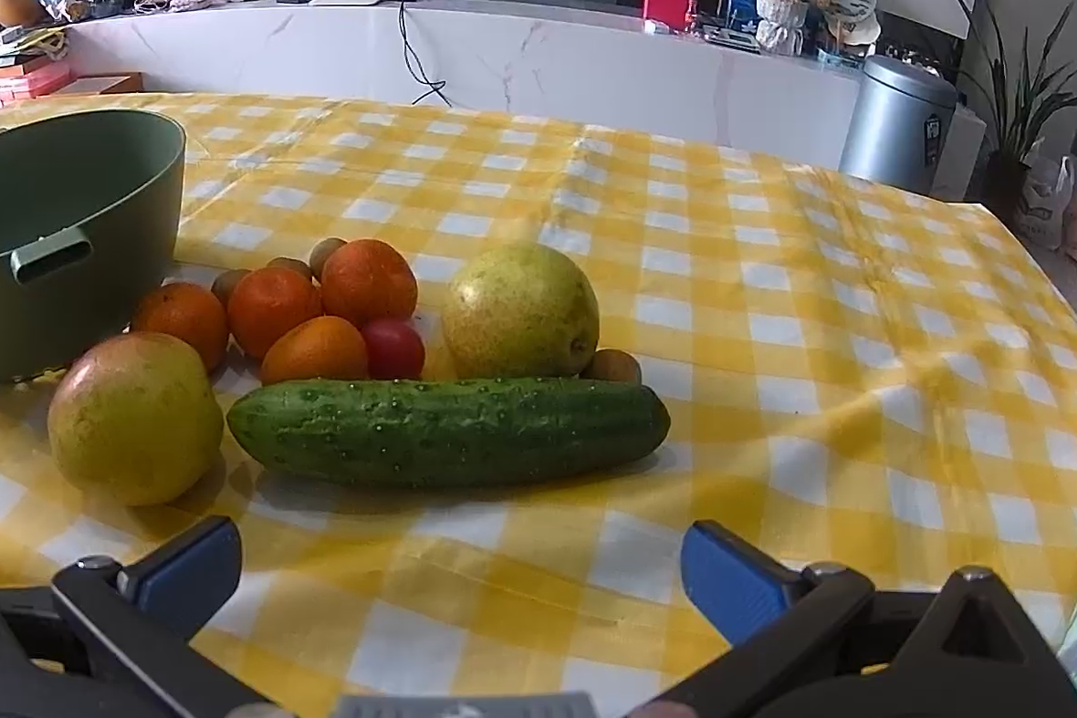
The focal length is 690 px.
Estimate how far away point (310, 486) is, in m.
0.251
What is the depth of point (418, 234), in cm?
41.6
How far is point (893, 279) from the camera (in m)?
0.405
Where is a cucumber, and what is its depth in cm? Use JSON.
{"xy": [486, 432], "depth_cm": 23.7}
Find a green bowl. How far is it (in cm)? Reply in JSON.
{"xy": [19, 251], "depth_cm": 22.6}
